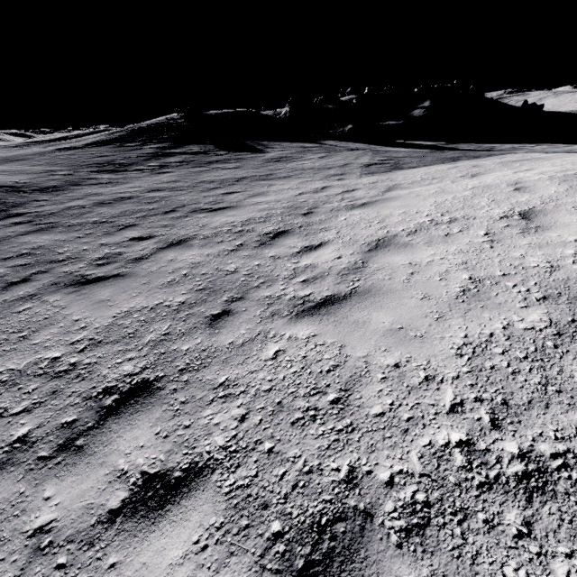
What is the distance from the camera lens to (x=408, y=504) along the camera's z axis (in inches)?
66.2

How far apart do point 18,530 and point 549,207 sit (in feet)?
22.8

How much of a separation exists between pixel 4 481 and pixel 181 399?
1.34 metres

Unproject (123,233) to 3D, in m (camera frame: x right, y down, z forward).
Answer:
(-3.96, -1.31, 6.91)

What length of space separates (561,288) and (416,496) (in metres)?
2.61

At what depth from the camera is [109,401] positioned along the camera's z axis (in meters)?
2.76

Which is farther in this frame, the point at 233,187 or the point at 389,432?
the point at 233,187

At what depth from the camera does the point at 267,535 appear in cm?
169

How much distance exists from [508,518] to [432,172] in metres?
9.43

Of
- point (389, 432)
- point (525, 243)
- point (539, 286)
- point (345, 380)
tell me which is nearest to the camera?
point (389, 432)

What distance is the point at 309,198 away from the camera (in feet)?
26.9

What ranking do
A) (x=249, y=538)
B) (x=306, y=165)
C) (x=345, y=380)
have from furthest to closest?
(x=306, y=165), (x=345, y=380), (x=249, y=538)

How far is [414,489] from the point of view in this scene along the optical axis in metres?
1.74

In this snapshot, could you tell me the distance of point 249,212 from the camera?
7621mm

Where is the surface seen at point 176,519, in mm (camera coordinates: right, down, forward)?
(-724, 1491, 1860)

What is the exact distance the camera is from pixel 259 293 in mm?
4137

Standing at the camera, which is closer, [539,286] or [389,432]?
[389,432]

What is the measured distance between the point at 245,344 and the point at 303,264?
1.93 meters

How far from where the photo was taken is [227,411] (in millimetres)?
2504

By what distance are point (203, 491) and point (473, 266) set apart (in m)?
3.66

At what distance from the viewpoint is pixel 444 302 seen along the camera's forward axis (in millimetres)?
3098

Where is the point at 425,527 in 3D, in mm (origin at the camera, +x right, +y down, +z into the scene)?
(747, 1309, 1577)

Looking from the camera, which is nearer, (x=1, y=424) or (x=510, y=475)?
(x=510, y=475)
